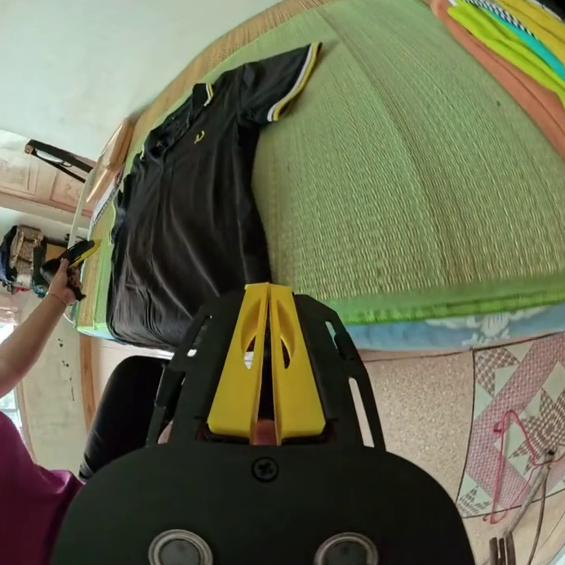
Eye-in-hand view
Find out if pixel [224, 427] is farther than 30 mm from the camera yes
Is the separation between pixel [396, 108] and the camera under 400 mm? yes
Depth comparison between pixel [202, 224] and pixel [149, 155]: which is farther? pixel [149, 155]
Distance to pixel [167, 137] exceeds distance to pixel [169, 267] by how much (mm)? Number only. 136
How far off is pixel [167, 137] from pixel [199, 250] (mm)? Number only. 448
